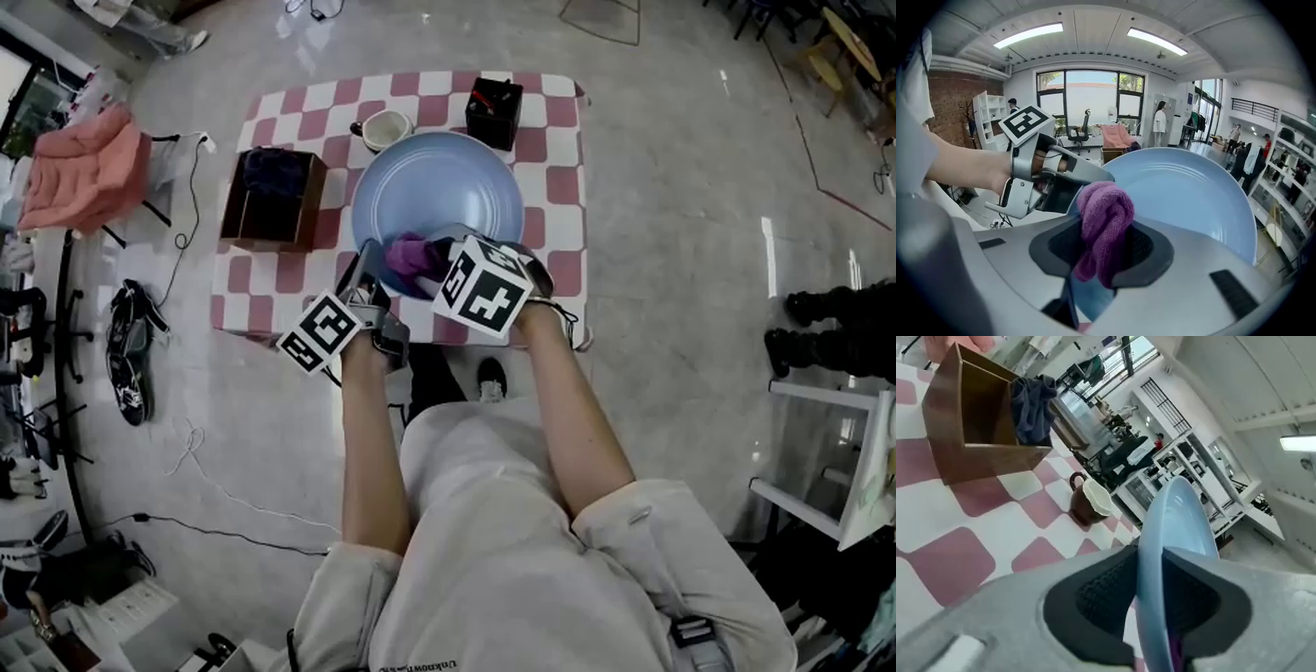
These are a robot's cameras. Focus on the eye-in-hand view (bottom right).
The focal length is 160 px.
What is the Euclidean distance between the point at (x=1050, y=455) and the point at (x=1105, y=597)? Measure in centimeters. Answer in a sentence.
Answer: Taking depth into account, the point at (x=1050, y=455) and the point at (x=1105, y=597) are 43.2 centimeters apart.
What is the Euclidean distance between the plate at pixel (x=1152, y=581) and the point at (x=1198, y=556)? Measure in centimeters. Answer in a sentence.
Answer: Taking depth into account, the plate at pixel (x=1152, y=581) and the point at (x=1198, y=556) are 3.4 centimeters apart.
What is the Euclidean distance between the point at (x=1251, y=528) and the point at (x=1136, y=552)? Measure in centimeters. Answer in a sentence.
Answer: Taking depth into account, the point at (x=1251, y=528) and the point at (x=1136, y=552) are 591.7 centimeters apart.
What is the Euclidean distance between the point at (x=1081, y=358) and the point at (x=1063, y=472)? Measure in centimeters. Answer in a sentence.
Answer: Taking depth into account, the point at (x=1081, y=358) and the point at (x=1063, y=472) are 423.5 centimeters apart.
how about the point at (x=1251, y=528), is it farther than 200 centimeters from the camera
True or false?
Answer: True.
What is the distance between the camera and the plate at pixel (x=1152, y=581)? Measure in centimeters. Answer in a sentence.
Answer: The depth of the plate at pixel (x=1152, y=581) is 10.0 centimeters.
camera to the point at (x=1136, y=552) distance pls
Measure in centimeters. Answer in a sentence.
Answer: From the viewpoint of this photo, the point at (x=1136, y=552) is 10.6 centimeters away.
